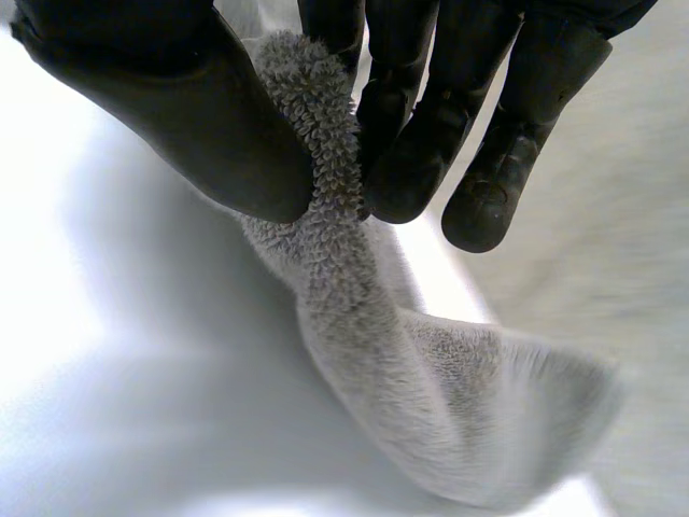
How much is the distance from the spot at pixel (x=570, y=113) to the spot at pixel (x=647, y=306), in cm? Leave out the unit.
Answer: 28.8
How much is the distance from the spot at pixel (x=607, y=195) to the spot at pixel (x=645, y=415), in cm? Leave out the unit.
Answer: 27.9
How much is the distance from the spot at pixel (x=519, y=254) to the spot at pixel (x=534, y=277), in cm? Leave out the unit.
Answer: 4.0
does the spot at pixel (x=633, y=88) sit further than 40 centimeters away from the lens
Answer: yes
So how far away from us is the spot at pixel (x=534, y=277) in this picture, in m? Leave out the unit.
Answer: 0.608
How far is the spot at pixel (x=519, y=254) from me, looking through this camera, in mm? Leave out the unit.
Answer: 626
